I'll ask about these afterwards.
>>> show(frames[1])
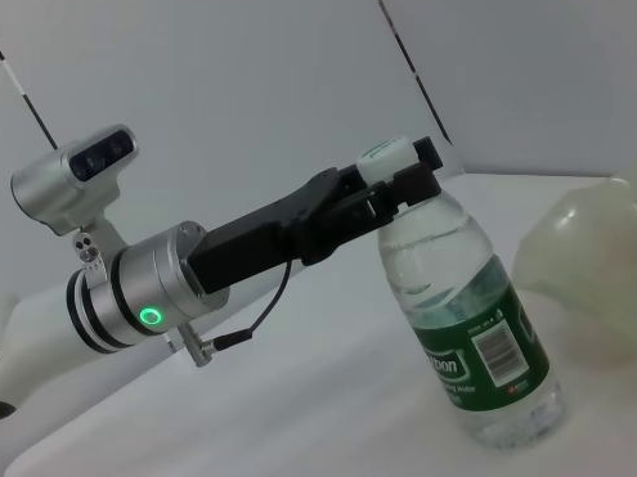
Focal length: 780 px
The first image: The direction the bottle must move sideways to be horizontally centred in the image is left.
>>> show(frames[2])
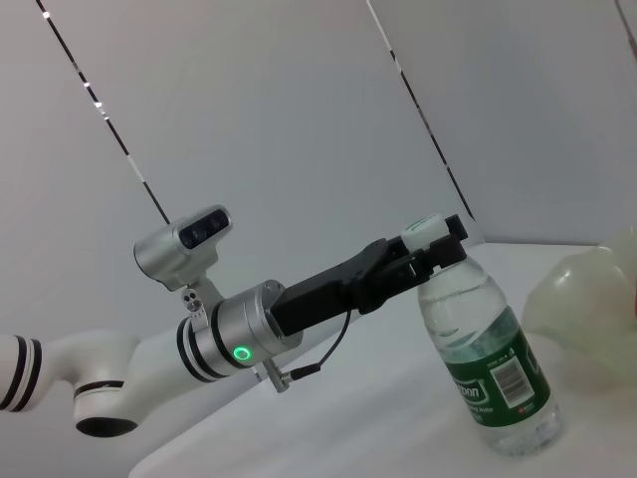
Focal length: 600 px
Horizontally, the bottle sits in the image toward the right.
